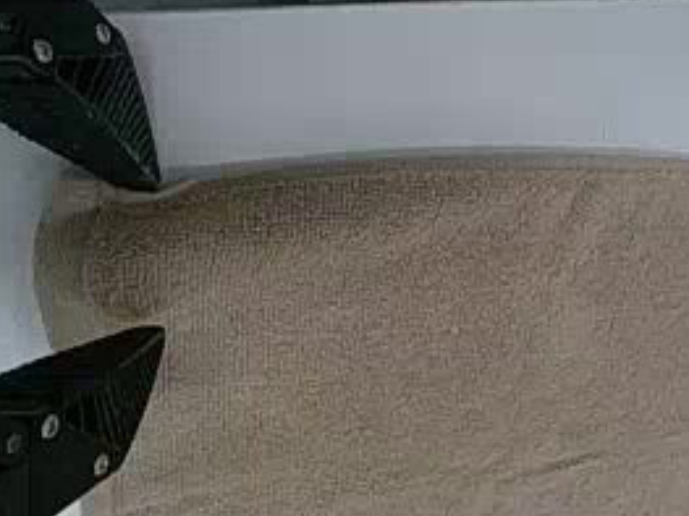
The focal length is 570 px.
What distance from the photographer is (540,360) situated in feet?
0.925

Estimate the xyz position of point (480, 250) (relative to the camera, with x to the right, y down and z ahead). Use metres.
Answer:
(0.059, -0.004, 0.244)

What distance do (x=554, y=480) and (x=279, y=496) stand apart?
0.530 ft

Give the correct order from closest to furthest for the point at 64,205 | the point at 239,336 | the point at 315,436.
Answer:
the point at 64,205
the point at 239,336
the point at 315,436

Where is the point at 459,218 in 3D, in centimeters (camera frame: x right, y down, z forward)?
(4.8, -1.6, 23.4)

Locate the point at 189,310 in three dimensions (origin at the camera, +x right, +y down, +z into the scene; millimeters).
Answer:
(-59, 20, 219)

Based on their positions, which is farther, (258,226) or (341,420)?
(341,420)

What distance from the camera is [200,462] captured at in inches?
9.84

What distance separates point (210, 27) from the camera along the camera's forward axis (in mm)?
186

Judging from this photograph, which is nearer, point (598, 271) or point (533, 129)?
point (533, 129)

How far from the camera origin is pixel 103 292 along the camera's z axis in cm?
20.7

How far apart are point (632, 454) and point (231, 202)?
0.285m

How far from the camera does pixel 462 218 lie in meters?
0.235

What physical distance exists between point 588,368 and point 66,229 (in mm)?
252

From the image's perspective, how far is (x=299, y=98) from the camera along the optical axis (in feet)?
0.661

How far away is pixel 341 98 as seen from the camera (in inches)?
8.09

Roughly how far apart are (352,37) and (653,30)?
0.131 m

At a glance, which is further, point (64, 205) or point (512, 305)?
point (512, 305)

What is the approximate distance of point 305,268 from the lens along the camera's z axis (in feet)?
0.739

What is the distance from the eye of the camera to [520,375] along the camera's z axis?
28.2 cm

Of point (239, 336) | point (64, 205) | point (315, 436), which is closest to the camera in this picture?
point (64, 205)

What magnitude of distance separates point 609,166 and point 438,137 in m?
0.084
